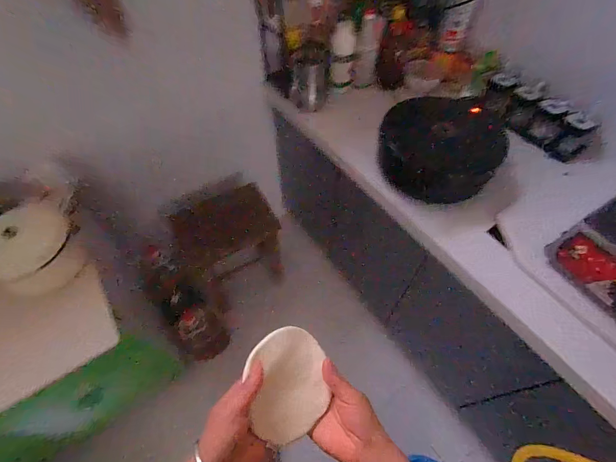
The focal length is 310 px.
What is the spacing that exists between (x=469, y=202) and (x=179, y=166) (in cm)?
92.4

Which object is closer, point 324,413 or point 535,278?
point 324,413

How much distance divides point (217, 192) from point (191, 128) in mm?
239

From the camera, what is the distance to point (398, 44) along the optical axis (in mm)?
1048

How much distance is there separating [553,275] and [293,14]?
939 mm

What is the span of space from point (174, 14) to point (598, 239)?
1.179 m

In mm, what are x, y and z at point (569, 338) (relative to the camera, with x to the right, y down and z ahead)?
(544, 223, 653)

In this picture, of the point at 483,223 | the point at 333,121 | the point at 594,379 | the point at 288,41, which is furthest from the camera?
the point at 333,121

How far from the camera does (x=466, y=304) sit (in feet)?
3.063

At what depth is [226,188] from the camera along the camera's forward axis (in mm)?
1196

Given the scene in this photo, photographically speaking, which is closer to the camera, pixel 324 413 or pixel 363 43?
pixel 324 413

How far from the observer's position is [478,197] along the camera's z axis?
0.791 m

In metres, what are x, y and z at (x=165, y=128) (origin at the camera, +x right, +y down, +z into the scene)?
(-0.466, -0.336, 1.030)

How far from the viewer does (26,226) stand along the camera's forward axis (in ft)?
2.270

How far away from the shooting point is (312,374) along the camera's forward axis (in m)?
0.407

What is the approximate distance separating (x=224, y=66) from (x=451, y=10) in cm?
73.3

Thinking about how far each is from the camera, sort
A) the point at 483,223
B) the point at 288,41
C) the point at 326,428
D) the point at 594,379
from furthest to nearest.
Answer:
the point at 288,41
the point at 483,223
the point at 594,379
the point at 326,428

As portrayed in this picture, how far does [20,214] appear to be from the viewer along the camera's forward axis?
0.705 meters

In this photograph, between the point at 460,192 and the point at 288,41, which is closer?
the point at 460,192

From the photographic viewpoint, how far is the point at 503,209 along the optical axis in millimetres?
761

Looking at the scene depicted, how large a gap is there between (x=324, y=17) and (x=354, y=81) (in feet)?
0.666

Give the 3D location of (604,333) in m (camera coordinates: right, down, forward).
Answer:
(0.581, 0.201, 0.615)

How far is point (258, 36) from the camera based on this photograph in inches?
40.09
